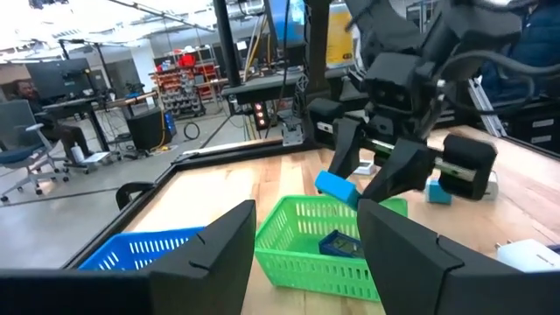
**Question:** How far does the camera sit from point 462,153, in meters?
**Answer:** Its depth is about 0.234 meters.

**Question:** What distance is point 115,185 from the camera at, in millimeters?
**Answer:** It's roughly 3292 millimeters from the lens.

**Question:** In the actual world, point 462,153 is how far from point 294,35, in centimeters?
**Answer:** It's about 78.5 centimeters.

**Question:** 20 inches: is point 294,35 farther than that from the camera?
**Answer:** Yes

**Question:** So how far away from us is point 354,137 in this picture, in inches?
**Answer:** Approximately 11.4 inches.

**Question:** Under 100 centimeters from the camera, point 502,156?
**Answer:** Yes

